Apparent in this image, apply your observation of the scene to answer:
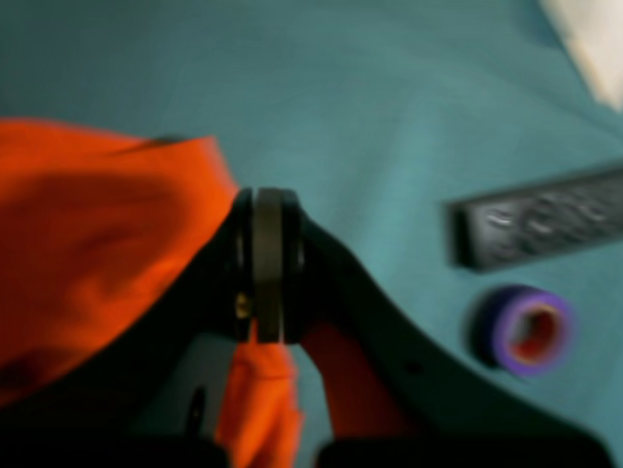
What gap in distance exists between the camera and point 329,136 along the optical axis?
174 millimetres

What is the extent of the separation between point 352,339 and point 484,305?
18.3 centimetres

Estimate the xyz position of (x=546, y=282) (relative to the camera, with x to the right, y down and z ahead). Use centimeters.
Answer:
(14.3, 3.0, 23.3)

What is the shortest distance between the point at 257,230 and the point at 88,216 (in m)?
0.10

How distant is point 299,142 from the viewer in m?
0.17

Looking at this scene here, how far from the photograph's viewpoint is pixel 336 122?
0.17 metres

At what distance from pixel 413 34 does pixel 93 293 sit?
19.3cm

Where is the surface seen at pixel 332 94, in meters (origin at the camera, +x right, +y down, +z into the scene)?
(0.009, -0.066, 0.171)

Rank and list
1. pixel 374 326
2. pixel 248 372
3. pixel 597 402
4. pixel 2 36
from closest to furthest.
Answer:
pixel 374 326 < pixel 2 36 < pixel 248 372 < pixel 597 402

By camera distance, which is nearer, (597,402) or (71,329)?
(71,329)

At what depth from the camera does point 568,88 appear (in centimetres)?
21.3

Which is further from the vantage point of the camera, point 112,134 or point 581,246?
point 581,246

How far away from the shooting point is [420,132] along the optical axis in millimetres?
189

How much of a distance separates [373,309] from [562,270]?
0.708 feet

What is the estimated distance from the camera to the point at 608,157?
0.23m

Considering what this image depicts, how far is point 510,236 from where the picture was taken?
0.20 meters

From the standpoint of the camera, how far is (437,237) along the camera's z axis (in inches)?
8.02

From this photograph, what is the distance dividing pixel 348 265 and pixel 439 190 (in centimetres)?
13.2

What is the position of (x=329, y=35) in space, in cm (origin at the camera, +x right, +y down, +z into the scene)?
(0.8, -9.1, 16.5)

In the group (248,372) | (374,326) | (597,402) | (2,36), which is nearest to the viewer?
(374,326)

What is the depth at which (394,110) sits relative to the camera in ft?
0.60

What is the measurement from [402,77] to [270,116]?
70 mm
